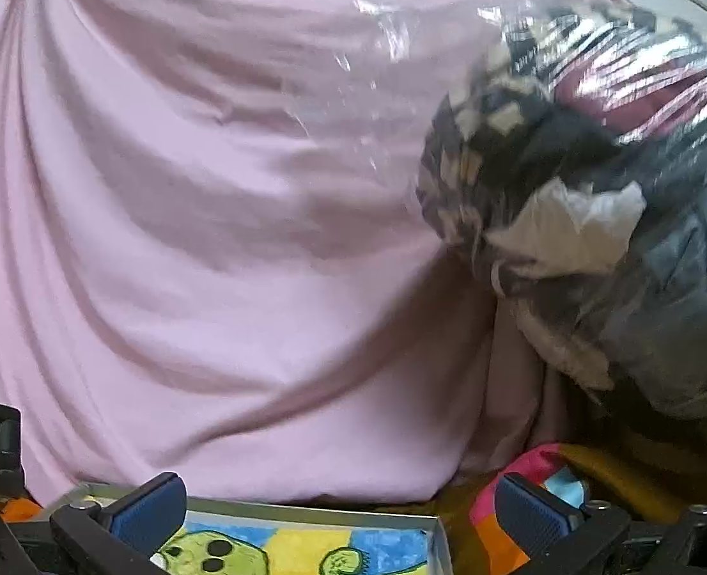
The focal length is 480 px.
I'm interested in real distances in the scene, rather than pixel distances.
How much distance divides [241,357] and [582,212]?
0.341 m

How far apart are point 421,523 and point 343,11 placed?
1.984 feet

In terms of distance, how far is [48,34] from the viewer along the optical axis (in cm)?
51.2

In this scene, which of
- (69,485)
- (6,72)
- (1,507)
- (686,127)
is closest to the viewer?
(686,127)

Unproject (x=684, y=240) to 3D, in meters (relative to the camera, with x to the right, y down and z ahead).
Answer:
(0.210, -0.039, 0.252)

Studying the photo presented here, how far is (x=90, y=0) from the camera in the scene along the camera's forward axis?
0.538 metres

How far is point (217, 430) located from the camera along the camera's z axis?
0.446 meters

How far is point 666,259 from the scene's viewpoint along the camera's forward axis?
0.261 m

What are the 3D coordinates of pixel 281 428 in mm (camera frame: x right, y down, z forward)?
(-73, 142, 467)

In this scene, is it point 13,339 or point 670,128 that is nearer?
point 670,128

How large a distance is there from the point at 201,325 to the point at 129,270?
10.6cm

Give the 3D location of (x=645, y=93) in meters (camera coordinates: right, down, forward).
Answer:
(0.203, -0.146, 0.272)

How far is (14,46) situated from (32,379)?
1.654 ft

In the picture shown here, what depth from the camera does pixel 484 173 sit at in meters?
0.326

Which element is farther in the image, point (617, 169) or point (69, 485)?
point (69, 485)

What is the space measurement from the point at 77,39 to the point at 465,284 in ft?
2.042

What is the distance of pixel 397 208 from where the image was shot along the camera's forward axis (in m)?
0.552

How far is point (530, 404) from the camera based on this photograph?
18.92 inches

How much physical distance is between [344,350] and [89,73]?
0.488 meters

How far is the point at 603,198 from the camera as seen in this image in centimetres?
28.2

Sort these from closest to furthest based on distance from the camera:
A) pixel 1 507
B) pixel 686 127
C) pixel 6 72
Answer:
pixel 686 127, pixel 1 507, pixel 6 72

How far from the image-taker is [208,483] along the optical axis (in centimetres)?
42.2

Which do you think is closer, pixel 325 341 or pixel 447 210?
pixel 447 210
